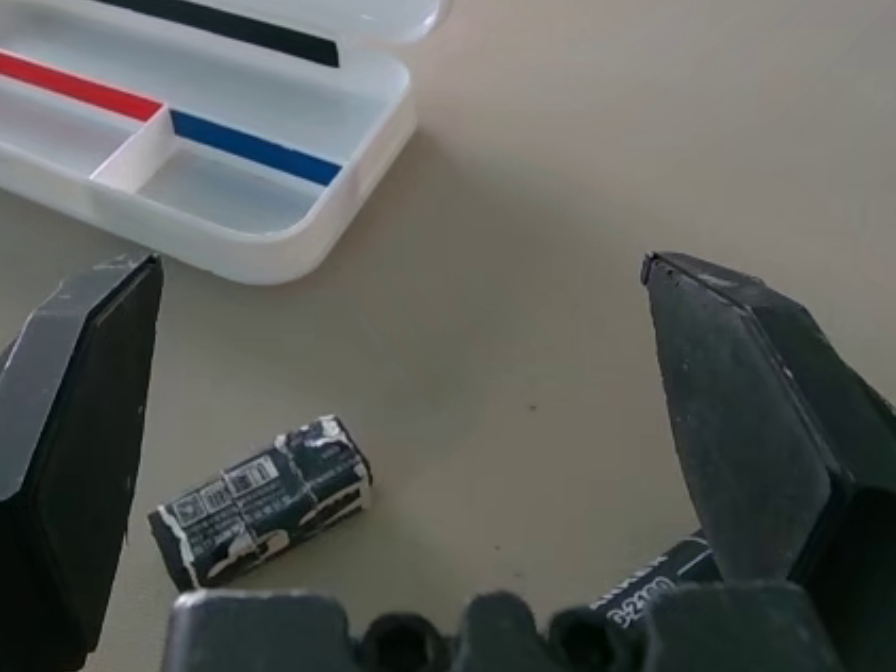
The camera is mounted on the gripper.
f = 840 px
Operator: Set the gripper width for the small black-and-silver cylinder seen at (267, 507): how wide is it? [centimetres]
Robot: 1.9
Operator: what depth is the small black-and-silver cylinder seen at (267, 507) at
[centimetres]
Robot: 16.3
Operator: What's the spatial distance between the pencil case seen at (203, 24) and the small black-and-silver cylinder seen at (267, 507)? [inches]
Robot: 7.1
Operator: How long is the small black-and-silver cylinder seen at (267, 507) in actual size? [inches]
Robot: 1.7
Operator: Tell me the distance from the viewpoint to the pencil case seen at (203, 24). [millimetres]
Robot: 288
